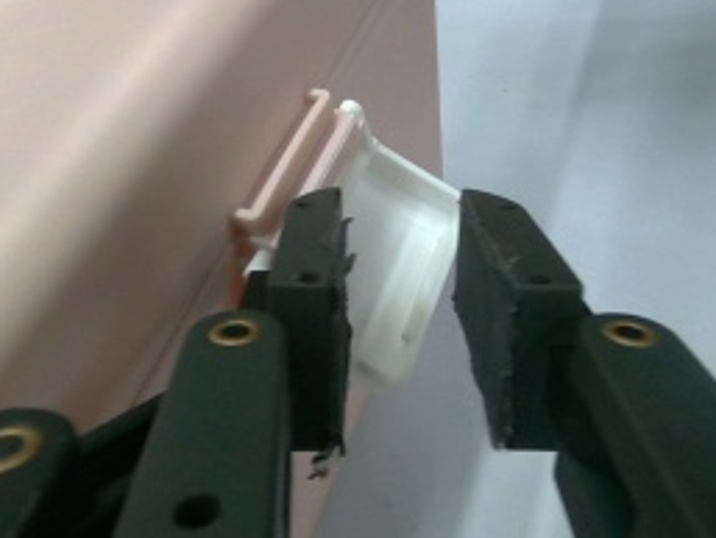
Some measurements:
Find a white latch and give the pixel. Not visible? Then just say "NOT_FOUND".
(399, 266)
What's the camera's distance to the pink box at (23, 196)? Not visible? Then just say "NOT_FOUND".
about 7.8 centimeters
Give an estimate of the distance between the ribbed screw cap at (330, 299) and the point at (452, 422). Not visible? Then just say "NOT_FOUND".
NOT_FOUND
